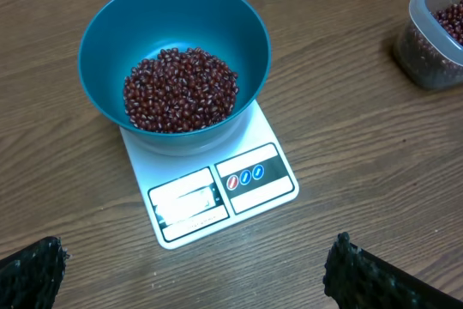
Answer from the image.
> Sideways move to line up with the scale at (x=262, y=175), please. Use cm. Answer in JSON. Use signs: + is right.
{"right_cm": 6.5}
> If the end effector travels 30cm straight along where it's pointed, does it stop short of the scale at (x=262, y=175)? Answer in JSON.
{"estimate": false}
